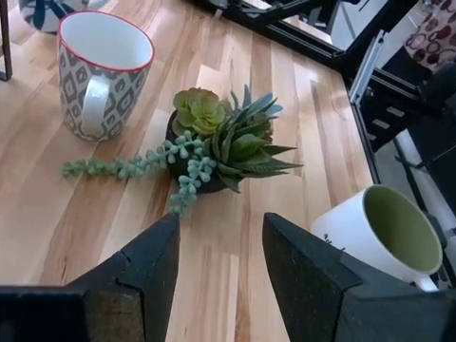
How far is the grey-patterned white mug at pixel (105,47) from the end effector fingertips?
Looks like 26.7 cm.
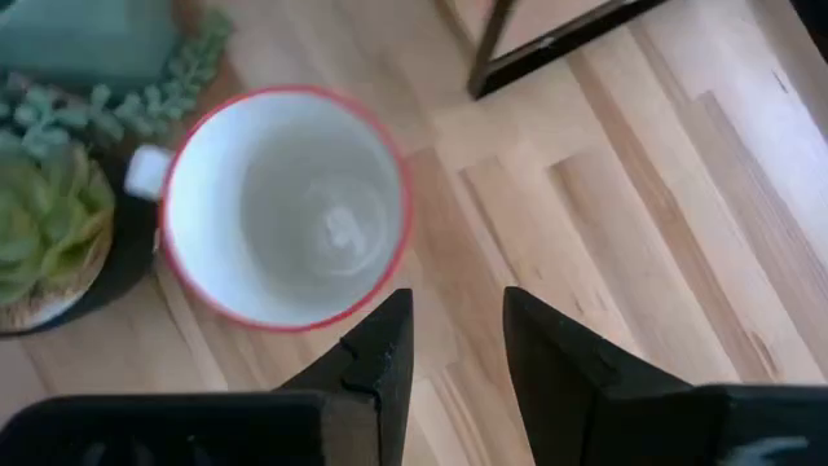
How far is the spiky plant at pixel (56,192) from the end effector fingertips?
Looks like 17.8 cm.
